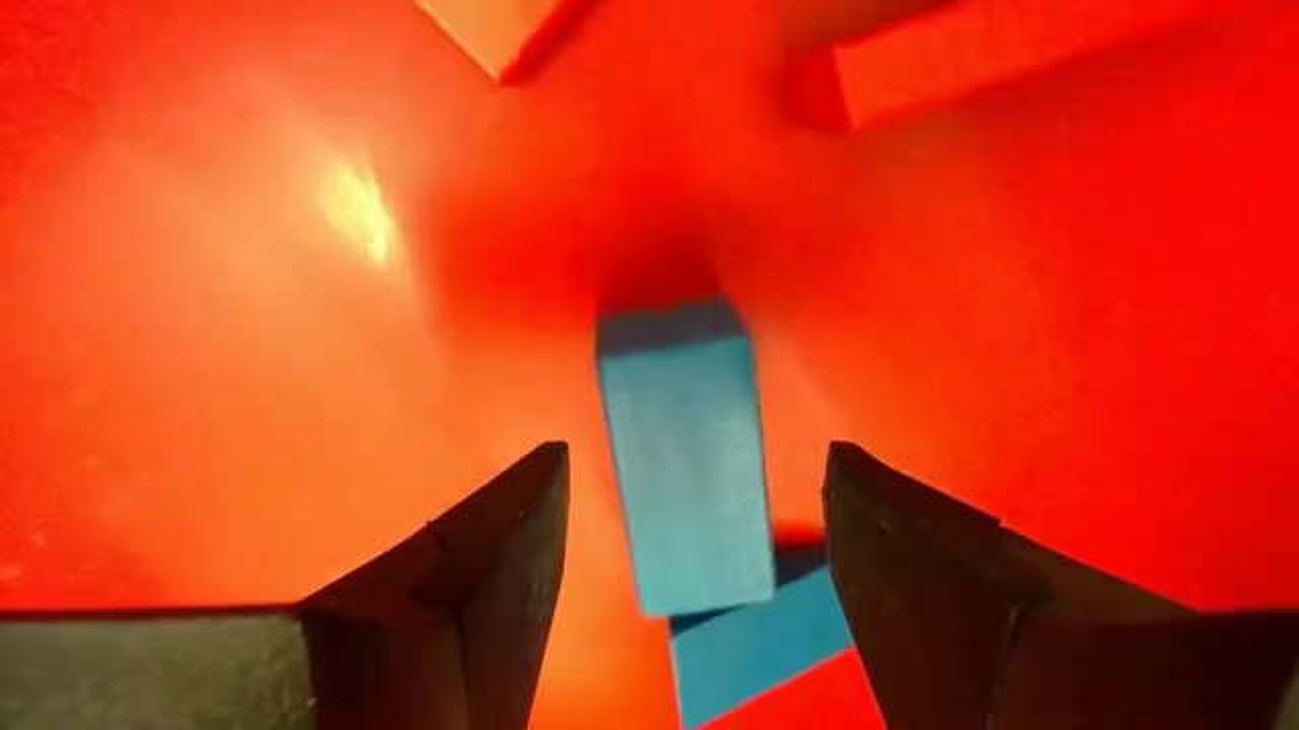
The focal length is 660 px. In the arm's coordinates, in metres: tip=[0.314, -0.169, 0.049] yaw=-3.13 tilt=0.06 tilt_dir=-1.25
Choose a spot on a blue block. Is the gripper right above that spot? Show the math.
Blue block: pixel (682, 451)
Going straight down, the gripper lands at: (700, 424)
Gap right in the image ≈ -0.003 m
Gap up in the image ≈ -0.006 m
Image right, in the arm's axes = (cos(yaw), sin(yaw)) = (cos(-3.13), sin(-3.13)) = (-1.000, -0.012)
Image up, in the arm's axes = (-sin(yaw), cos(yaw)) = (0.012, -1.000)
Move = gap right * image right + gap up * image up = -0.003 * (-1.000, -0.012) + (-0.006) * (0.012, -1.000) = (0.003, 0.006) m
New position = tip + move = (0.314, -0.169) + (0.003, 0.006) = (0.317, -0.163) m
Distance to move = sqrt(0.003^2 + 0.006^2) = 0.007 m
Lined up (within 0.02 m)? 0.007 < 0.02, so yes
